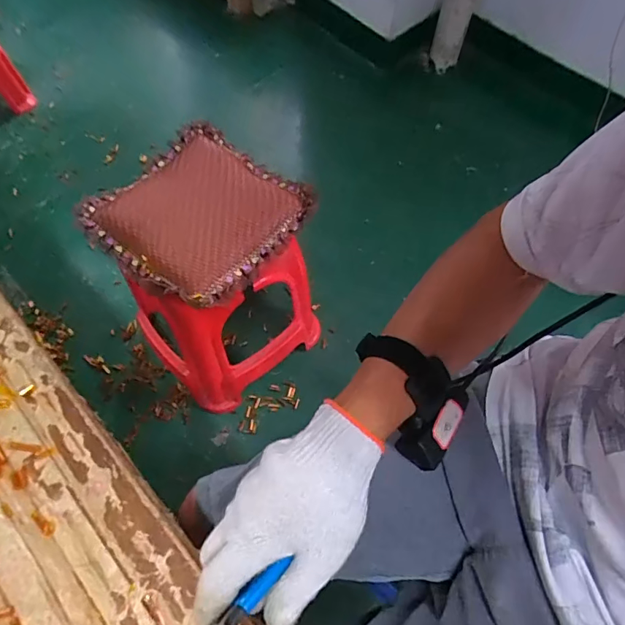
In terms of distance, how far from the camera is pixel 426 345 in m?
0.401

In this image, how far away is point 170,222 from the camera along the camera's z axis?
827 millimetres

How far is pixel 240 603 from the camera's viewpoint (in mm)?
286

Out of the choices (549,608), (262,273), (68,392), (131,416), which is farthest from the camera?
(131,416)

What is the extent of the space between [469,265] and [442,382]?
10.2 cm

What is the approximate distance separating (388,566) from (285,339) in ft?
2.463

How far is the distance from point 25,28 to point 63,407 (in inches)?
86.91

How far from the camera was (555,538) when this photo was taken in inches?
13.46

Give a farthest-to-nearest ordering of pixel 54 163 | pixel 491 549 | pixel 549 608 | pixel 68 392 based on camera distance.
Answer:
pixel 54 163 > pixel 68 392 > pixel 491 549 > pixel 549 608

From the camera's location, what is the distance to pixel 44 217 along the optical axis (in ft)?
5.085

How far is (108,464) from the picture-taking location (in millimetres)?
381

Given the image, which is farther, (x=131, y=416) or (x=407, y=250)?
(x=407, y=250)

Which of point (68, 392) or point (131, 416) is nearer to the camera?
point (68, 392)

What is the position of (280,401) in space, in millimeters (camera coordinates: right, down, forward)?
(-85, 234, 1190)

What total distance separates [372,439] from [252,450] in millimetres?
884

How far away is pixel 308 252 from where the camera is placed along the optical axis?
1292 millimetres

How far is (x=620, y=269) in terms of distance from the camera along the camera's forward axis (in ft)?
0.940

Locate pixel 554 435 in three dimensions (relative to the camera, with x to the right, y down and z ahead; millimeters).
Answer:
(197, 100, 371)

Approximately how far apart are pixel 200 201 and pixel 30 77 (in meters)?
1.383

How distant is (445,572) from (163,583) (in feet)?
0.844

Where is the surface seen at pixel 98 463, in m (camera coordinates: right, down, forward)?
(-0.179, 0.126, 0.381)

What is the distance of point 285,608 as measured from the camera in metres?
0.291

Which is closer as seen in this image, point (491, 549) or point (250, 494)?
point (250, 494)
